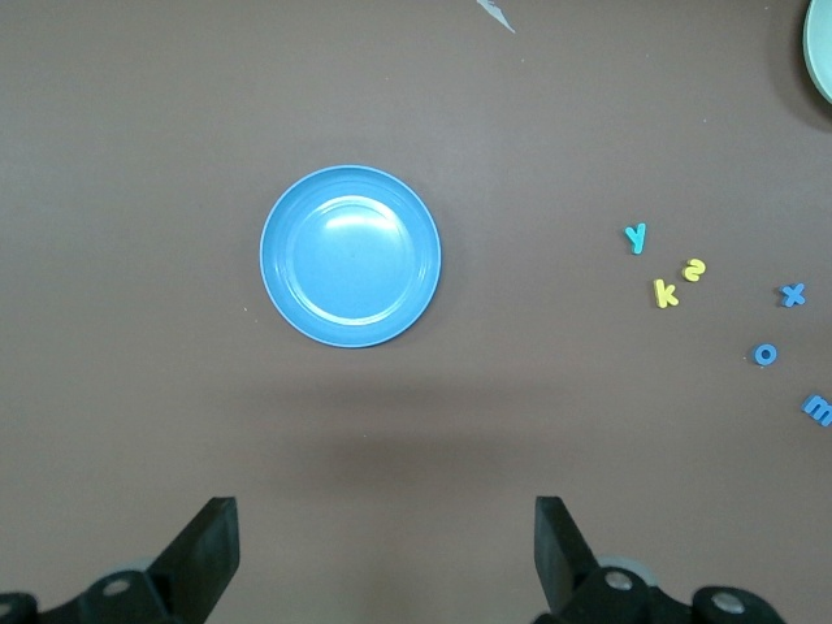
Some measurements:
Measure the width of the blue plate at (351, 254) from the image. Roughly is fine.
198 mm, roughly.

